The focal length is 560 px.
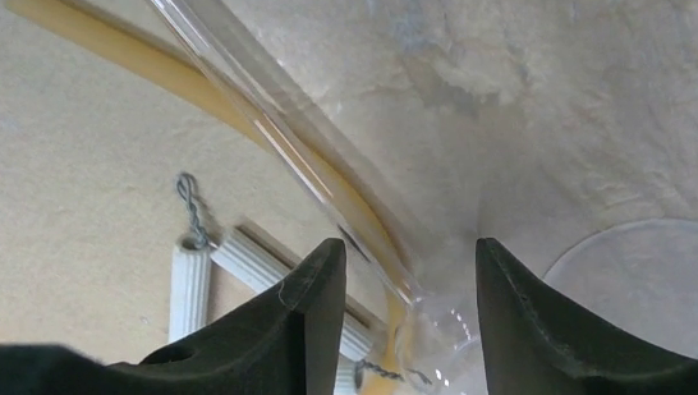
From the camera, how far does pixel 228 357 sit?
72mm

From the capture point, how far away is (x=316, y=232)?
0.159 m

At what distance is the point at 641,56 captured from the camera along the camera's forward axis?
0.386ft

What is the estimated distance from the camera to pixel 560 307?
90 millimetres

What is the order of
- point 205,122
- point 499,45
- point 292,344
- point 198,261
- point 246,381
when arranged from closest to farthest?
point 246,381
point 292,344
point 499,45
point 205,122
point 198,261

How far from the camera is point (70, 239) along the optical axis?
17.6 cm

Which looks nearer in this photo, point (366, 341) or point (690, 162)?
point (690, 162)

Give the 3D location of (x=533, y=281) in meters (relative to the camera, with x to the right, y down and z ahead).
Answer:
(0.036, 0.016, 0.104)

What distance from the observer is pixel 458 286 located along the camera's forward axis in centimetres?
16.2

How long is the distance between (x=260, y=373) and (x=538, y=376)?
0.116 feet

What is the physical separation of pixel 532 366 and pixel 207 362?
42mm

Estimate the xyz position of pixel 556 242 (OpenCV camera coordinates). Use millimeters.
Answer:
(57, 12, 148)

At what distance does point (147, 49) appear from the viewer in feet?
0.453

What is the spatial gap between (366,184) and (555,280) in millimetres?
62

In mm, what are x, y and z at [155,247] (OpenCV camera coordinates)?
(-57, 15, 172)

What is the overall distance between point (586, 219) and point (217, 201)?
10.1 cm

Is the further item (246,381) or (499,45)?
(499,45)

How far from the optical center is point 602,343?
7.3 cm

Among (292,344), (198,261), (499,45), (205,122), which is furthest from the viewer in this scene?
(198,261)

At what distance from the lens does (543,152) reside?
134mm

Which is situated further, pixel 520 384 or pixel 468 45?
pixel 468 45

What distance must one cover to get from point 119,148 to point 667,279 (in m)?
0.155

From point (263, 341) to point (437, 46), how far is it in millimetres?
78
